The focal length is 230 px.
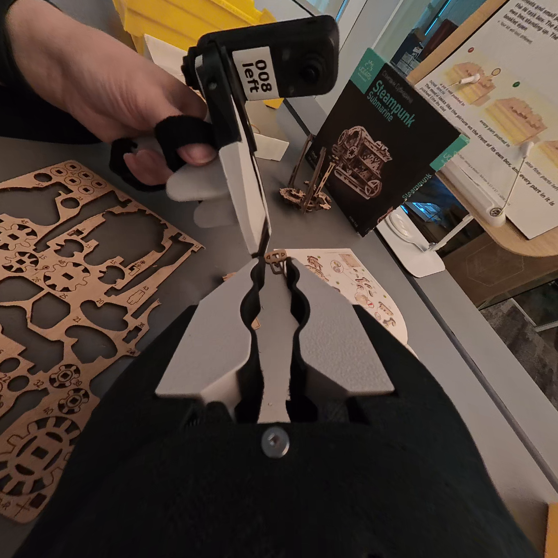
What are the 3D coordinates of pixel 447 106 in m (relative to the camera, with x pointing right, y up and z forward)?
(0.245, 0.252, 0.341)

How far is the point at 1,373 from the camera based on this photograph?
0.120 metres

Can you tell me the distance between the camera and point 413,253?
1.469 feet

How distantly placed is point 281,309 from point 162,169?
0.155 m

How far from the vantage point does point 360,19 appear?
2500 millimetres

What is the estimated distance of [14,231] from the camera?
0.510 ft

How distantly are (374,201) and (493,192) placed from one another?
14.3 centimetres

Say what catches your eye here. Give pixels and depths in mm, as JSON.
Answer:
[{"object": "printed card", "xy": [356, 286], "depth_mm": 291}, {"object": "dark kit box", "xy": [383, 151], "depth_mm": 331}, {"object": "partly built wooden model", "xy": [308, 199], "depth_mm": 295}, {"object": "punched wooden sheet", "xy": [60, 286], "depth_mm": 151}]

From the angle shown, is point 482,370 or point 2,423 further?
point 482,370

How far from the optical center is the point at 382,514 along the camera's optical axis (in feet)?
0.134

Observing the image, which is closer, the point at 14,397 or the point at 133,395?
the point at 133,395

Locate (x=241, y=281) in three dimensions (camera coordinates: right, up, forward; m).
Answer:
(-0.018, -0.001, 0.109)

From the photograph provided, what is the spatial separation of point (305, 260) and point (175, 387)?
234mm

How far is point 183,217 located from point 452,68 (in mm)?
442

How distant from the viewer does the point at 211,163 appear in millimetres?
152

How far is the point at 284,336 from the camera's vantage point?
21.6 centimetres

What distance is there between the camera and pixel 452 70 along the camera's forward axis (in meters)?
0.343

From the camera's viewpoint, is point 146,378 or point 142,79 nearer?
point 146,378
